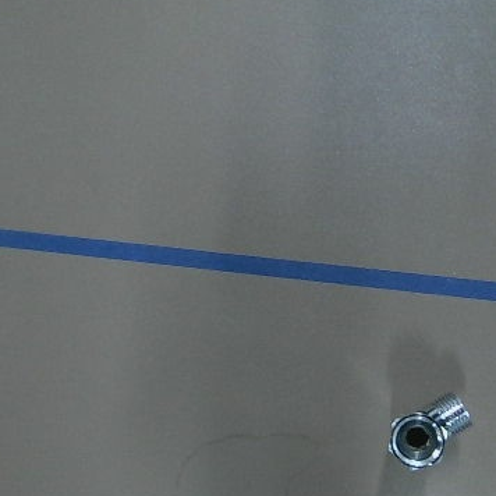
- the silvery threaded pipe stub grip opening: 0.022 m
